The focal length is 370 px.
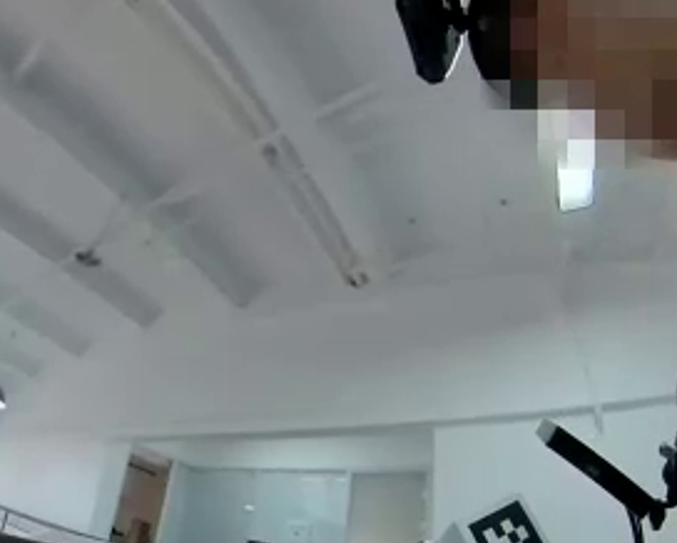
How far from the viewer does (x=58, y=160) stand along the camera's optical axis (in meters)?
2.685

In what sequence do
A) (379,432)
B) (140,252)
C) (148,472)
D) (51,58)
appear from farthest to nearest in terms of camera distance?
(148,472) > (140,252) > (379,432) > (51,58)

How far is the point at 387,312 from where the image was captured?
3438mm

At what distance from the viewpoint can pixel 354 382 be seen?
3133mm

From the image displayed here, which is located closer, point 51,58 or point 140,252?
point 51,58

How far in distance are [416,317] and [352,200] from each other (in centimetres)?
108.9

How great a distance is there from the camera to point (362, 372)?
3163mm

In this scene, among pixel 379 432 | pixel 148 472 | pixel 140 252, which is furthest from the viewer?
pixel 148 472

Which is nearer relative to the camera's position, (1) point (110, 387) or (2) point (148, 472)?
(1) point (110, 387)

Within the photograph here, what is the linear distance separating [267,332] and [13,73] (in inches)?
122.35

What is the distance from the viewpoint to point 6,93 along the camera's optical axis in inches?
76.87

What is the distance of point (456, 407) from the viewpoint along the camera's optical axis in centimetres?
276.5

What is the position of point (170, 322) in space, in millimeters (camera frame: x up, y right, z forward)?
(-566, -1985, 4280)

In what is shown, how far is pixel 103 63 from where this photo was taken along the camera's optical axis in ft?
7.118

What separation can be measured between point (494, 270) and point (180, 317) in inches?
129.71

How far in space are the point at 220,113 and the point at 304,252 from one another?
158.6cm

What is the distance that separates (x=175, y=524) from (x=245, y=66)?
5.612 metres

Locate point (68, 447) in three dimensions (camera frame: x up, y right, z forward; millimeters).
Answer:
(-2408, -3657, 3938)

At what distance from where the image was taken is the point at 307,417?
3047mm

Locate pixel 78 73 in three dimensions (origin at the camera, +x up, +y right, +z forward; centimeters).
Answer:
(150.2, -157.9, 216.8)

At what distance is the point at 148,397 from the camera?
12.014 ft

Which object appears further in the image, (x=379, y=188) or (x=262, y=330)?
(x=262, y=330)

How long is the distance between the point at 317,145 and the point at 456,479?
92.27 inches
